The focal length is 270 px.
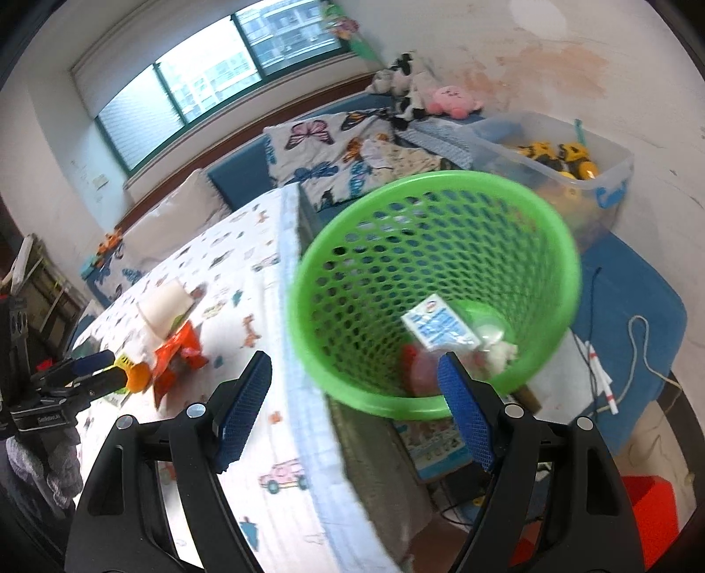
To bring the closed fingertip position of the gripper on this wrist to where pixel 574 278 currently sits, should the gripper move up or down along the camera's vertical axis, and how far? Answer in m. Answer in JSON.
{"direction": "up", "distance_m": 0.041}

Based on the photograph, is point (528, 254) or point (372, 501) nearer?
point (372, 501)

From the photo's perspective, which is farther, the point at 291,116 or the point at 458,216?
the point at 291,116

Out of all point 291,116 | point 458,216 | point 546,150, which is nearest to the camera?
point 458,216

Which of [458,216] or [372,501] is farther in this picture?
[458,216]

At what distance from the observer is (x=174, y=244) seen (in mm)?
1089

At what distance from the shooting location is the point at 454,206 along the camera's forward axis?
0.305 metres

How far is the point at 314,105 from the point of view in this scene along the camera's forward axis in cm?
128.5

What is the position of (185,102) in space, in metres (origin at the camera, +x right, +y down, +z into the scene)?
(-1.282, -1.377, 1.405)

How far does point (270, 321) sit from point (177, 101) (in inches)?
86.02

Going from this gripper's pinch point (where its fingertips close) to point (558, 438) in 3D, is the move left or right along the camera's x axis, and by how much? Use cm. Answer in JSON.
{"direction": "right", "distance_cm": 6.4}

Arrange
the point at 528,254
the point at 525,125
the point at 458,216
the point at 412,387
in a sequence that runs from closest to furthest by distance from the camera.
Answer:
the point at 528,254 < the point at 458,216 < the point at 412,387 < the point at 525,125

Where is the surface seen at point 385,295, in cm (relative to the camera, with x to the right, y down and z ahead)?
(4.5, 1.7, 39.0)

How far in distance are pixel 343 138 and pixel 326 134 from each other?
0.248 ft

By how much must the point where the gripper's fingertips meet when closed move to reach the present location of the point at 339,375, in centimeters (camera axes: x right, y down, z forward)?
(-1.3, 3.3, 7.1)

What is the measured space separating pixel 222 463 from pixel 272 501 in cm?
15.0

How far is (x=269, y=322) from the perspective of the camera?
0.290m

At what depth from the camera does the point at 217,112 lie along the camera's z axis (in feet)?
4.755

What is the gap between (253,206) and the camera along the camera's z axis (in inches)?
22.50

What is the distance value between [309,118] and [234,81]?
1.106 meters

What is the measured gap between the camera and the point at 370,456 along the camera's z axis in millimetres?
185

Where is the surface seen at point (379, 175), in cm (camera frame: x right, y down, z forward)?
(9.4, -42.0, 98.6)

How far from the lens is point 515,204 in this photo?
0.230 meters

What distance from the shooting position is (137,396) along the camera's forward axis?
0.284m

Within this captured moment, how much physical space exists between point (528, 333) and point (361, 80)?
1605 mm

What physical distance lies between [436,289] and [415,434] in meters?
0.232

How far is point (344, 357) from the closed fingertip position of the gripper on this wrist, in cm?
14.8
